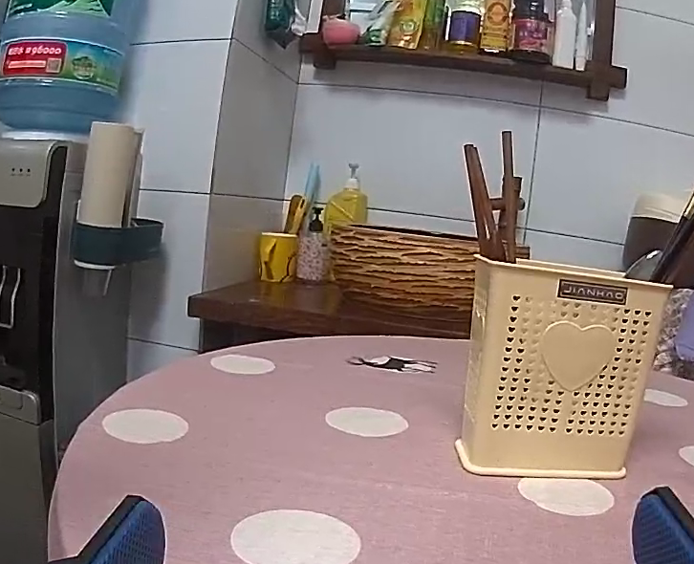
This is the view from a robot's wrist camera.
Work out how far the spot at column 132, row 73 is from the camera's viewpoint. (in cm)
Somewhere near 108.6 cm.
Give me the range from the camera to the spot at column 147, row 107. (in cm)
It's about 108.6 cm away.
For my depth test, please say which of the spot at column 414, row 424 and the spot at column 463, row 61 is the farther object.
The spot at column 463, row 61 is the more distant one.
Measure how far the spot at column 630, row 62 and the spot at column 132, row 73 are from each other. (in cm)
They're about 112.7 cm apart.
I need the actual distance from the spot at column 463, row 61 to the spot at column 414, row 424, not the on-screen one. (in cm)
Roughly 101.6 cm in a straight line.
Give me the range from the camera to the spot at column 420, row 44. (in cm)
The depth is 126.7 cm.
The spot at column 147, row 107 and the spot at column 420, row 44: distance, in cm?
Approximately 61.9 cm.
